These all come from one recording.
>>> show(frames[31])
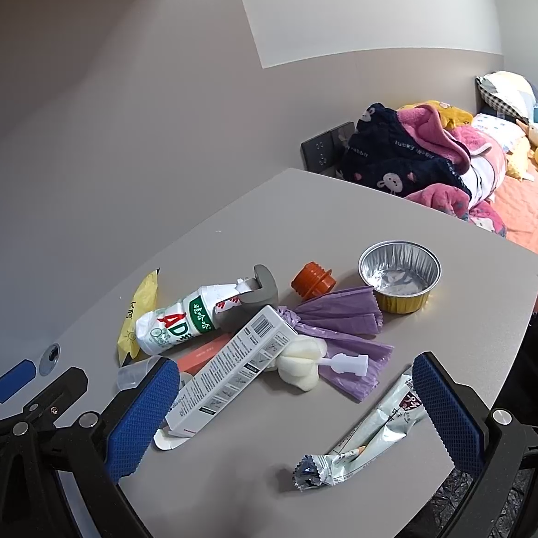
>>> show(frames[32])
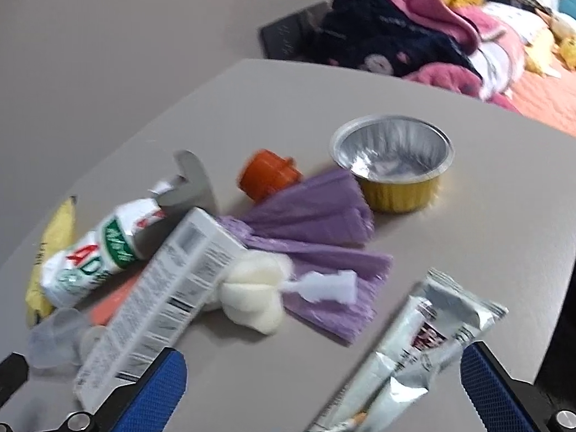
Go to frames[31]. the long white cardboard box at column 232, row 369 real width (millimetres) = 37
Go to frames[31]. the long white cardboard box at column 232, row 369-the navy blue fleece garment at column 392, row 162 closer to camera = long white cardboard box
